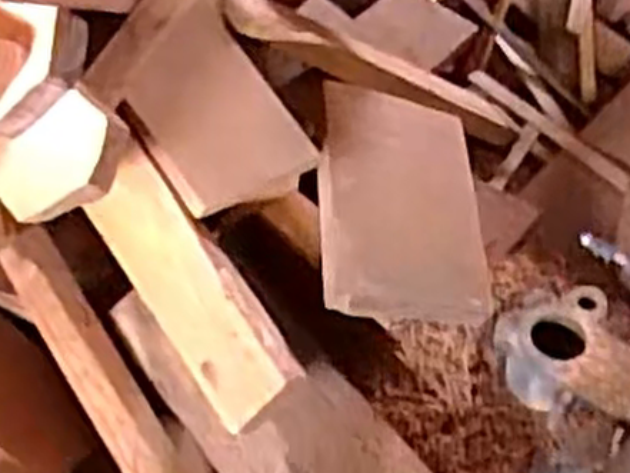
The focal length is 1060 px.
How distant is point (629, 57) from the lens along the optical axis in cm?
202.0

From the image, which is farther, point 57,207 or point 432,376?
point 432,376

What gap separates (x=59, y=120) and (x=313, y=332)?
0.450 m

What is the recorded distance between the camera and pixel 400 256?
4.393 feet

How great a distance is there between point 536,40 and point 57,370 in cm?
116.8

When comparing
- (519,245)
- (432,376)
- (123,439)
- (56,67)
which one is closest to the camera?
(56,67)

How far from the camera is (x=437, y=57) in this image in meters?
1.928

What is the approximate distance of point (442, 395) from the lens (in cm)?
142.1

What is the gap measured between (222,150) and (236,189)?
5.0 centimetres

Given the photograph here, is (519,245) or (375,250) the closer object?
(375,250)

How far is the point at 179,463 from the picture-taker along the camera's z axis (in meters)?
1.294

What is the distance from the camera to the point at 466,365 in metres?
1.464

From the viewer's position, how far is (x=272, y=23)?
1444 millimetres

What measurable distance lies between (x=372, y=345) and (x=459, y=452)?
18.4 cm

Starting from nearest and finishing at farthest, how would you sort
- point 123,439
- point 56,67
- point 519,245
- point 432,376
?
1. point 56,67
2. point 123,439
3. point 432,376
4. point 519,245

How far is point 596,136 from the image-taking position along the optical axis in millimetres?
1838

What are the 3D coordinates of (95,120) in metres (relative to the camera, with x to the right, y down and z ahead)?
(-0.236, -0.123, 1.153)

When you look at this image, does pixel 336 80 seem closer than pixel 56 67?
No

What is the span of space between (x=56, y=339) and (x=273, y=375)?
282 mm

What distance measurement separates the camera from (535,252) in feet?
5.647

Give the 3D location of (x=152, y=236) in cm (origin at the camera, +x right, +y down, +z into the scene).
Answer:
(-19.6, 0.0, 128.7)

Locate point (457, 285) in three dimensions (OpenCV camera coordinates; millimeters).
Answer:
(181, 62, 1341)

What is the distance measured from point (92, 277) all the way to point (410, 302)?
0.396 metres
